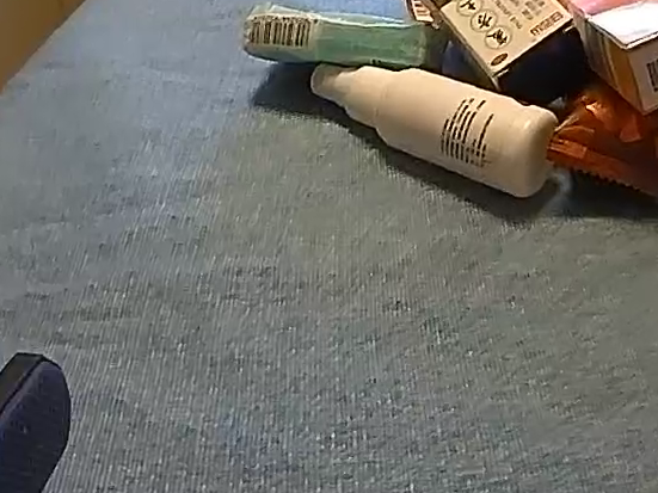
<question>Is the white bottle too big across to fit between gripper fingers set to 1 cm? Return JSON.</question>
<answer>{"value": true}</answer>
<question>For the white bottle to end up at the pink box located at 651,22, does it shift right or left? Return JSON.</question>
<answer>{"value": "right"}</answer>
<question>Which vertical direction in the frame gets the pink box located at 651,22 over to the white bottle? Return JSON.</question>
<answer>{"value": "down"}</answer>
